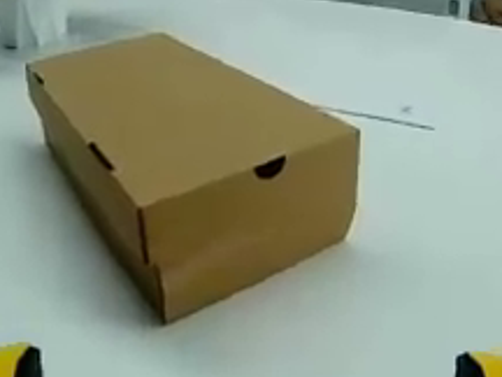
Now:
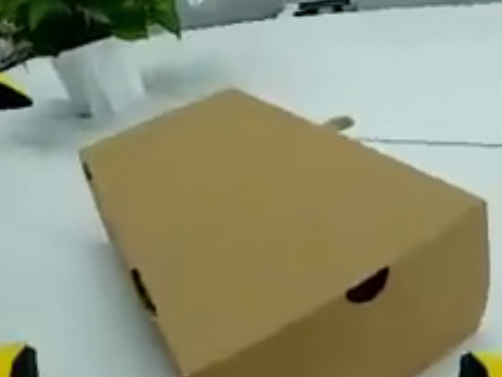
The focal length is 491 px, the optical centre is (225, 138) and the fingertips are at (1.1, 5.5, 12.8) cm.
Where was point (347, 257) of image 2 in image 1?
[255, 148]
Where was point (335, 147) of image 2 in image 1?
[245, 81]
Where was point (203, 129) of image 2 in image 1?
[139, 56]
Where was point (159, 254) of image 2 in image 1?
[111, 133]
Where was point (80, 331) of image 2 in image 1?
[10, 216]
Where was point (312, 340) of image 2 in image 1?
[228, 203]
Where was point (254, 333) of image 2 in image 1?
[190, 183]
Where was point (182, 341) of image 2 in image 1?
[134, 184]
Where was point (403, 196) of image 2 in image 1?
[296, 118]
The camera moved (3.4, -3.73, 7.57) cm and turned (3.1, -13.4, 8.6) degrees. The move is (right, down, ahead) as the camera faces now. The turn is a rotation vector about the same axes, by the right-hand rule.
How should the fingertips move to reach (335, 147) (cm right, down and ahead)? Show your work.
In image 1: (245, 81)
Lens distortion: small
Corrected for the turn = (245, 81) rotated by (-3.1, 13.4, -8.6) degrees = (355, 95)
Disparity in y = 95 - 147 = -52 px
Pixels from centre = 95 - 138 = -43 px
Depth = (focal length · move down - pixels from centre · move ahead) / disparity = (491 · (-3.73) - (-43) · 7.57) / (-52) = (-1831.43 - (-325.51)) / (-52) = -1505.92 / (-52) = 29.0 cm
Right of the camera ≈ 6.6 cm
Down from the camera ≈ 0.6 cm
From the fingertips = (right, down, depth) - fingertips = (6.6, 0.6, 29.0) - (1.1, 5.5, 12.8) = (5.5, -4.9, 16.2) cm
Would closing now pinch that exact spot? no
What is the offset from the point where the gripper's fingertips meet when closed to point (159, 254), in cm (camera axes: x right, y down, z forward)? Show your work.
In image 1: (111, 133)
Lens distortion: small
Corrected for the turn = (111, 133) rotated by (-3.1, 13.4, -8.6) degrees = (230, 168)
Disparity in y = 168 - 254 = -86 px
Pixels from centre = 168 - 138 = 30 px
Depth = (focal length · move down - pixels from centre · move ahead) / disparity = (491 · (-3.73) - 30 · 7.57) / (-86) = (-1831.43 - 227.1) / (-86) = -2058.53 / (-86) = 23.9 cm
Right of the camera ≈ -3.3 cm
Down from the camera ≈ 5.9 cm
From the fingertips = (right, down, depth) - fingertips = (-3.3, 5.9, 23.9) - (1.1, 5.5, 12.8) = (-4.4, 0.4, 11.1) cm
Would closing now pinch that exact spot? no
